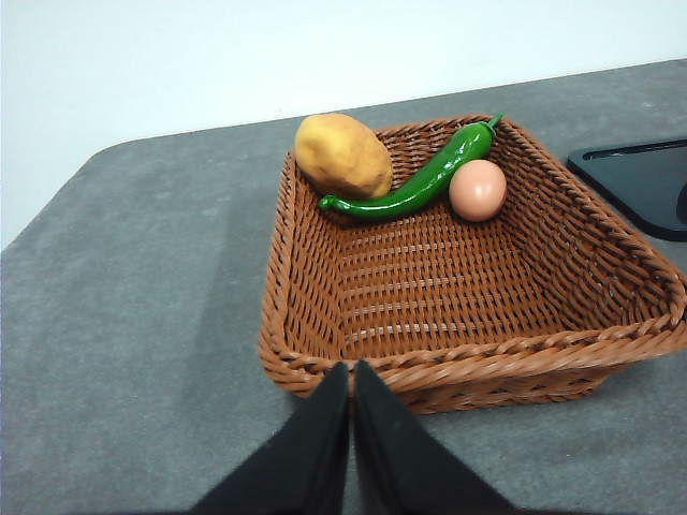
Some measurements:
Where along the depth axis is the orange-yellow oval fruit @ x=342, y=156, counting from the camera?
357 mm
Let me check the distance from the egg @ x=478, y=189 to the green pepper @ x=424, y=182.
48 mm
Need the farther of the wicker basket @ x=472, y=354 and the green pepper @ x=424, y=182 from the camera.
the green pepper
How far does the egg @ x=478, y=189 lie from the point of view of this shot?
360 mm
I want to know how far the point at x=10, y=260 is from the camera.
437 mm
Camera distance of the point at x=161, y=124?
678 mm
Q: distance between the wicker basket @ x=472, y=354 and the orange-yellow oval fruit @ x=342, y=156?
202 mm
